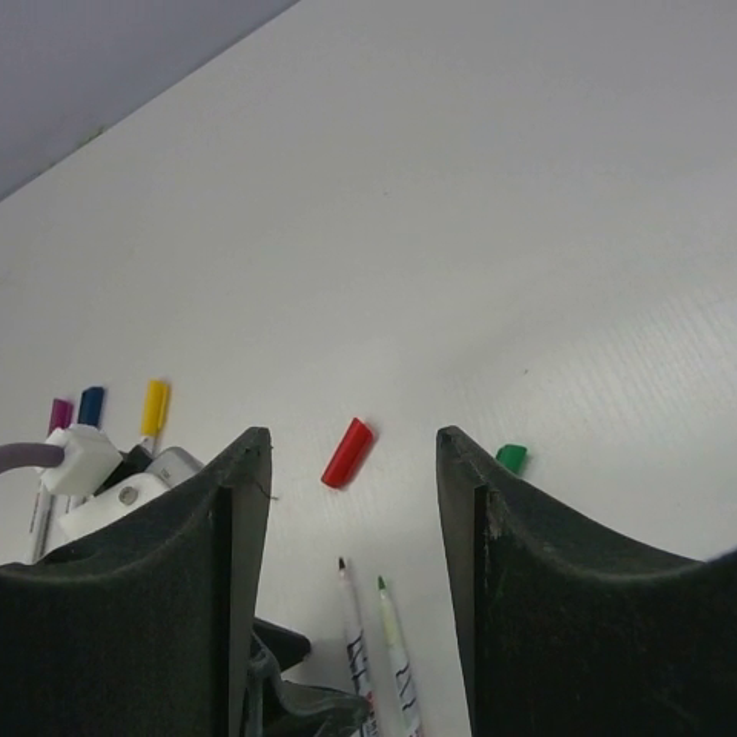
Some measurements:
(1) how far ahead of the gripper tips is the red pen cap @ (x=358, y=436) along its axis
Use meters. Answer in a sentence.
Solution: The red pen cap @ (x=358, y=436) lies ahead of the gripper tips, along the gripper axis, by 0.107 meters.
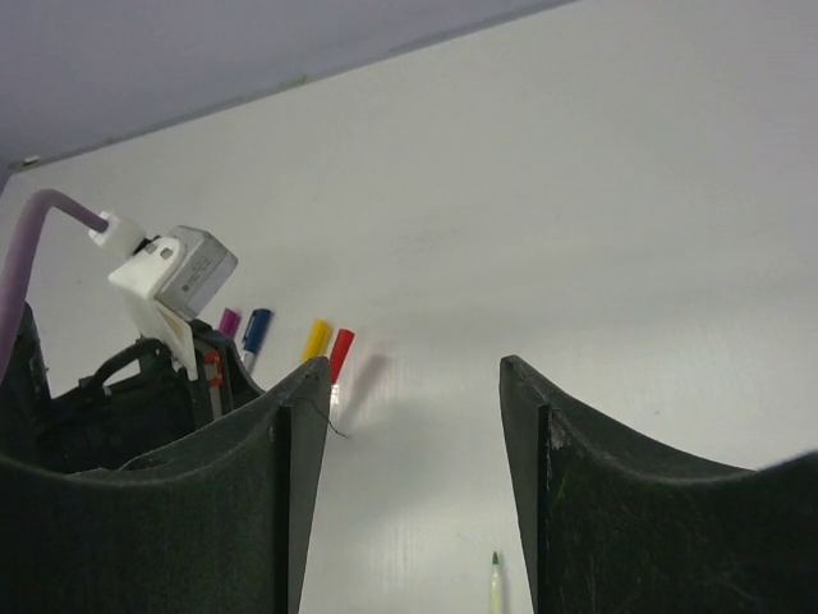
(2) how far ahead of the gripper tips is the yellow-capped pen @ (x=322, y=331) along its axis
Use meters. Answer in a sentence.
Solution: The yellow-capped pen @ (x=322, y=331) lies ahead of the gripper tips, along the gripper axis, by 0.168 meters.
